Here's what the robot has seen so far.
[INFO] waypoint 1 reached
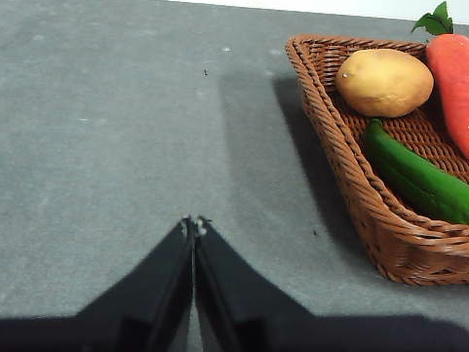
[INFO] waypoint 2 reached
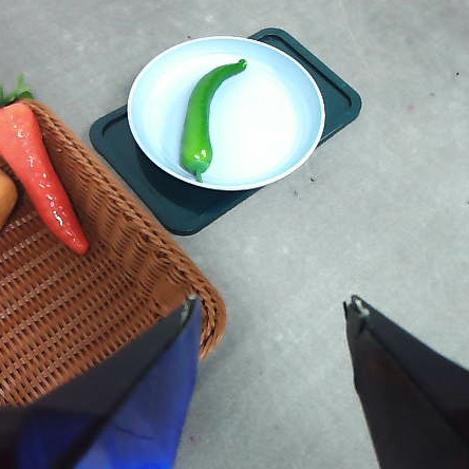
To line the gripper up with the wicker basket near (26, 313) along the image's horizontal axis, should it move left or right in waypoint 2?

Left

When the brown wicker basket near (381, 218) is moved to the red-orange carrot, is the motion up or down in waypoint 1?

Up

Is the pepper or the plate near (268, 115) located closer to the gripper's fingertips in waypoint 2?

The pepper

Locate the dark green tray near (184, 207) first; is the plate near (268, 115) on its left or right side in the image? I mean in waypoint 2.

Right

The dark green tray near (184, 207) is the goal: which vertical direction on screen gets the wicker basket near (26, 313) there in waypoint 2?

Up

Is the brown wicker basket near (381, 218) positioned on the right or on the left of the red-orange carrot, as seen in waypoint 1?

Left

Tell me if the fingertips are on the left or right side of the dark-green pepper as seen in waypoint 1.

Left

